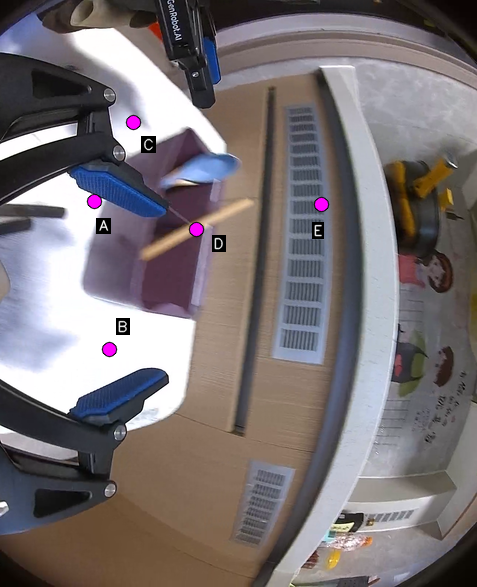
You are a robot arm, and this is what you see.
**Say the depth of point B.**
roughly 0.244 m

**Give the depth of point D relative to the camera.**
roughly 0.227 m

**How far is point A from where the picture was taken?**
roughly 0.209 m

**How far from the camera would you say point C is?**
roughly 0.229 m

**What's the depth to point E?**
roughly 0.350 m

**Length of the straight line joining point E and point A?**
roughly 0.350 m

